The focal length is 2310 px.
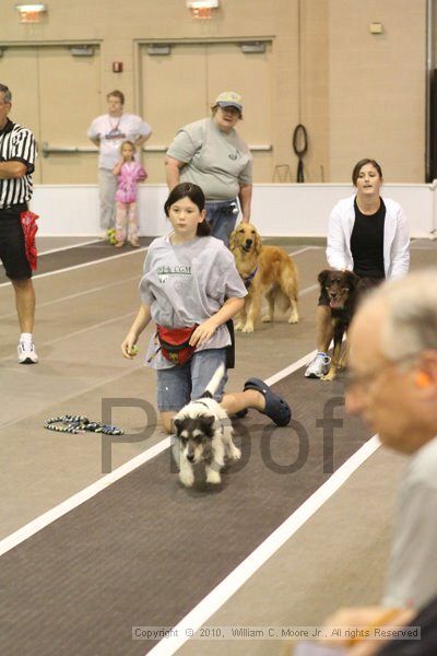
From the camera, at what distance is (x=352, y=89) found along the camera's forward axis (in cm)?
3262

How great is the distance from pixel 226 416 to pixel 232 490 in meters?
0.41

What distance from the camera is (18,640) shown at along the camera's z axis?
7.21m

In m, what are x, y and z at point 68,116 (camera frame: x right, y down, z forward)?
(-2.39, -3.36, 36.77)

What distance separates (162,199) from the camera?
96.5 ft

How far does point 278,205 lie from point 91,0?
8097 millimetres

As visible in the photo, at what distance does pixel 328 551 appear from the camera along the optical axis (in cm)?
855

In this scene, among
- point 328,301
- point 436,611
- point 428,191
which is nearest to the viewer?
point 436,611

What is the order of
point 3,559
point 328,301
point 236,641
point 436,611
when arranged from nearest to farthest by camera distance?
point 436,611 < point 236,641 < point 3,559 < point 328,301

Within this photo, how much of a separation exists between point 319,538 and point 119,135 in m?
21.0

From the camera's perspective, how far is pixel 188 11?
35145 mm

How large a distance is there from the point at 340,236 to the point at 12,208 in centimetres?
236

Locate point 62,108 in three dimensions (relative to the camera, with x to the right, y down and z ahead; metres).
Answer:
(-2.48, -3.48, 36.80)

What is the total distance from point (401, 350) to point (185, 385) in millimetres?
7694

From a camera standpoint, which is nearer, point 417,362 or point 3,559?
point 417,362

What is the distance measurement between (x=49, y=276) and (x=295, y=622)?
16.0m

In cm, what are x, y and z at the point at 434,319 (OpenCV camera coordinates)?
(32, -1, 341)

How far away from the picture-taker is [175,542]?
8807 mm

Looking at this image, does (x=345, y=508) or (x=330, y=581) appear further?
(x=345, y=508)

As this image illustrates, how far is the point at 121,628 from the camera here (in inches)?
290

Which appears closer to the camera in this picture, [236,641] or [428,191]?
[236,641]

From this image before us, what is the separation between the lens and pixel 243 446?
11.2 metres

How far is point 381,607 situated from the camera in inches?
139
